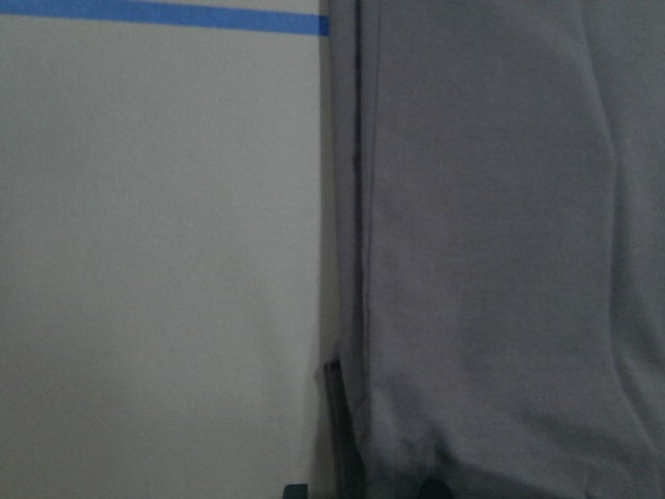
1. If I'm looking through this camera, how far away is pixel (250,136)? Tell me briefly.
Approximately 18.9 cm.
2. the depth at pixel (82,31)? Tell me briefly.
Its depth is about 18.6 cm.
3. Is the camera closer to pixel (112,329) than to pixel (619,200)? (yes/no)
Yes.
